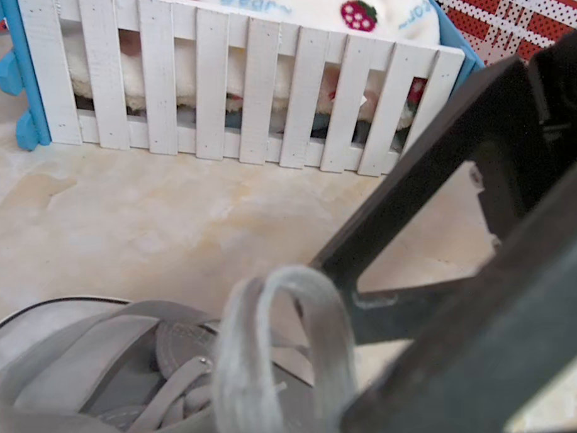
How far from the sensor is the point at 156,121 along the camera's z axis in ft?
0.997

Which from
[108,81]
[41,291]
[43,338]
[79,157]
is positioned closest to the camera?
[43,338]

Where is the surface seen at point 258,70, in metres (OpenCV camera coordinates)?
(-0.018, -0.089, 0.282)

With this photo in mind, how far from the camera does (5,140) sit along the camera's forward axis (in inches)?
12.07

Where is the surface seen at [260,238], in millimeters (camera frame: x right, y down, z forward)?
(-16, 14, 274)

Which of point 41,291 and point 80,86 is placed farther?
point 80,86

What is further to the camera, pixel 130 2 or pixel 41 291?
pixel 130 2

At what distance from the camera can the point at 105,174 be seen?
297 mm

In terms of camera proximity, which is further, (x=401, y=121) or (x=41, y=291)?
(x=401, y=121)

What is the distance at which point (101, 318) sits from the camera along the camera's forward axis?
0.572ft

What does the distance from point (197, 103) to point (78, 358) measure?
181 mm

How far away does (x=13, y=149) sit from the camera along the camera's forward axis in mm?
301

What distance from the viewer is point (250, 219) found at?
285 mm

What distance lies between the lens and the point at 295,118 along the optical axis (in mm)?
305

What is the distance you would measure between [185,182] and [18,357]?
0.529 feet

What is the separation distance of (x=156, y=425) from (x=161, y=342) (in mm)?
32

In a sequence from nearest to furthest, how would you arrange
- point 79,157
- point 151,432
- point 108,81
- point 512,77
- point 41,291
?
point 512,77 < point 151,432 < point 41,291 < point 108,81 < point 79,157

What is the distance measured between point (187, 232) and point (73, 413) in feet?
0.438

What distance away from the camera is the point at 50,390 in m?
0.152

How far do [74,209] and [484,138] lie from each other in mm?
245

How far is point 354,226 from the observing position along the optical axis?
9.4 centimetres

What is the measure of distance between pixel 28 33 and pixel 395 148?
249mm

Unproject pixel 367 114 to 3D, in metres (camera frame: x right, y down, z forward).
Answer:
(0.060, -0.070, 0.309)
